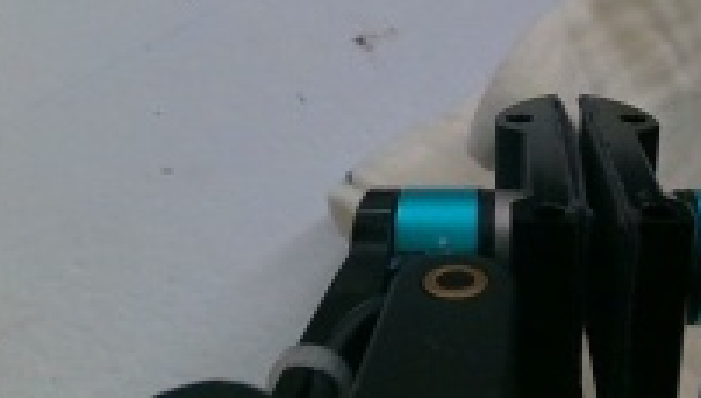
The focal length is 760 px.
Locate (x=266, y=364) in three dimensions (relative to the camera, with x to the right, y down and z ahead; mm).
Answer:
(-16, 34, 169)

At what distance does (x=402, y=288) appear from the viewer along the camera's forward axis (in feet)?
0.238

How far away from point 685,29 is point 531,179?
10.1cm

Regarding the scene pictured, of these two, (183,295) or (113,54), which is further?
(113,54)

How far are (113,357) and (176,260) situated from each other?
0.080 feet

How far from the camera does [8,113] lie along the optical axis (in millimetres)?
212

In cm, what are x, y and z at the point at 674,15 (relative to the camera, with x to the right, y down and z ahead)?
(7.4, -4.2, 16.1)

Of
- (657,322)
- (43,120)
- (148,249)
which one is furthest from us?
(43,120)

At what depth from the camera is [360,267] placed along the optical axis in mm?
84

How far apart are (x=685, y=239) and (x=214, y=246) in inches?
5.08

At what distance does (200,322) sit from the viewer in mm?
175

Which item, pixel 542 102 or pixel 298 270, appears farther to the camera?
pixel 298 270

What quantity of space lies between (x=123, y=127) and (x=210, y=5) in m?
0.050

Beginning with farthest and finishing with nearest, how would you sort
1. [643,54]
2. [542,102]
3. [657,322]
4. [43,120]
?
[43,120] > [643,54] > [542,102] > [657,322]

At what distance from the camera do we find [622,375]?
0.263ft

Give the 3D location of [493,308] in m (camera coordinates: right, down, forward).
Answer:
(0.013, 0.010, 0.068)

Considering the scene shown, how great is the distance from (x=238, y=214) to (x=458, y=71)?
0.074 metres

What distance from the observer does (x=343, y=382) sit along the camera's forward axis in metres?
0.070

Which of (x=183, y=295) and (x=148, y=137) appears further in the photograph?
(x=148, y=137)

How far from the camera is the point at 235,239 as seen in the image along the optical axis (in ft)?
0.613

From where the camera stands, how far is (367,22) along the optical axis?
0.747 ft

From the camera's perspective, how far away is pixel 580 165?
94 mm

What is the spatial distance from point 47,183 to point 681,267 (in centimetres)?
16.3
